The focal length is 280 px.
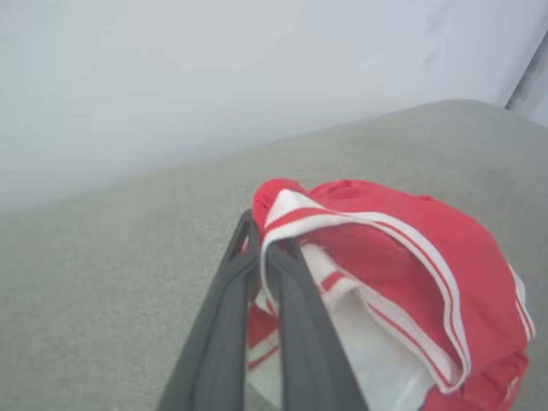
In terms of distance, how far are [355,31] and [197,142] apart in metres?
0.404

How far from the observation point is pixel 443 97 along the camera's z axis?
80.8 centimetres

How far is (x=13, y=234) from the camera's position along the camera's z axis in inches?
12.05

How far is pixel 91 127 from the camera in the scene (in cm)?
47.2

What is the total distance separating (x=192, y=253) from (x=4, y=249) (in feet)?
0.689

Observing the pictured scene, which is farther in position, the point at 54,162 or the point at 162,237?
the point at 54,162

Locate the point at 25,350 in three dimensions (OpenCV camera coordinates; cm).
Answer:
(-19.4, 11.4, 21.1)

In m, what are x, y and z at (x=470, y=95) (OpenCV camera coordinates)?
(0.624, -0.349, 0.859)

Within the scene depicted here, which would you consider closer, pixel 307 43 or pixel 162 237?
pixel 162 237

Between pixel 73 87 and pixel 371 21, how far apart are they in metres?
0.577

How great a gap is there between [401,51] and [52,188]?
0.801 metres

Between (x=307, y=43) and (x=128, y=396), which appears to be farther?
(x=307, y=43)

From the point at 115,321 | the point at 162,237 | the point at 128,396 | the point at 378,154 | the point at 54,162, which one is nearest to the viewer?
the point at 128,396

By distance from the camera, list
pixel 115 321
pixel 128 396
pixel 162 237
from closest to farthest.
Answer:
pixel 128 396, pixel 115 321, pixel 162 237

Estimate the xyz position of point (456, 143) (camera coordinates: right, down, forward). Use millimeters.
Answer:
(280, -95, 421)

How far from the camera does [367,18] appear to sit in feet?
1.828

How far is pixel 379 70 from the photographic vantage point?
65.1cm

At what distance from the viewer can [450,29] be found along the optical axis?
2.179ft

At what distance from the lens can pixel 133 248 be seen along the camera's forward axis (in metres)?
0.282

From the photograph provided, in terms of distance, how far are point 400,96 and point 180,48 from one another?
56.6cm

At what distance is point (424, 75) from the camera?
0.722 m

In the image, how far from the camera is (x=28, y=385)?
194mm

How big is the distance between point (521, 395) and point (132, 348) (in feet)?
0.942
